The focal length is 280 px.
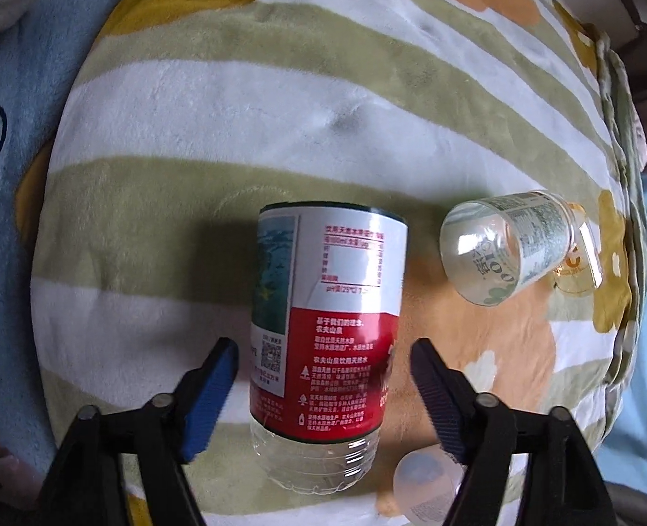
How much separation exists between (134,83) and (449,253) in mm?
220

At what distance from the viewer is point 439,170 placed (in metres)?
0.172

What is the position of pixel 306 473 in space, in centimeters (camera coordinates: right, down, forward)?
(-0.7, 8.9, 9.5)

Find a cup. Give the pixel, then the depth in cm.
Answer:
[334,315], 9.4 cm

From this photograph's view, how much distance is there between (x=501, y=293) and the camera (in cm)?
13.1

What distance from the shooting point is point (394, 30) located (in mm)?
165

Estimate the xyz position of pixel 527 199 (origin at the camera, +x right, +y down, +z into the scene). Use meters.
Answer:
(0.128, -0.041, 0.141)

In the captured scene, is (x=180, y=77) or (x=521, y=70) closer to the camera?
(x=180, y=77)

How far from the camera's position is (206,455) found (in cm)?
12.4

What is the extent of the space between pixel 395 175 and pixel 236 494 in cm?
22.4

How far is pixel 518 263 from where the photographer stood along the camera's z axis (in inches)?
4.71

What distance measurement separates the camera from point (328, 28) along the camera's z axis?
0.487 ft

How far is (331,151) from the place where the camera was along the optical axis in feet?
0.489

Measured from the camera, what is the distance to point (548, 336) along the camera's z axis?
0.219 m

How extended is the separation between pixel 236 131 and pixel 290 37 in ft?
0.271

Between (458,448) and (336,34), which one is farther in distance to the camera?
(336,34)

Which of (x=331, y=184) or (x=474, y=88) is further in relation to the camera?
(x=474, y=88)

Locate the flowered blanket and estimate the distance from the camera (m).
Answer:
[275,108], 0.140 m

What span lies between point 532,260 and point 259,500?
0.715 feet
